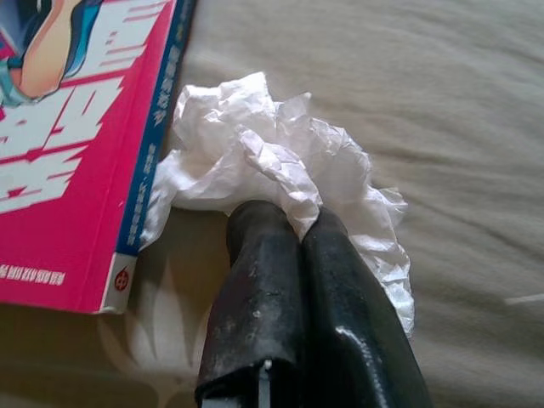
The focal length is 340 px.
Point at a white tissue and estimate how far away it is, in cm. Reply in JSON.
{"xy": [242, 148], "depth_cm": 10.2}
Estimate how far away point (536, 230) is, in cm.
12.0
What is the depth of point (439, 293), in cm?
10.9
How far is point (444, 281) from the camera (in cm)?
11.0
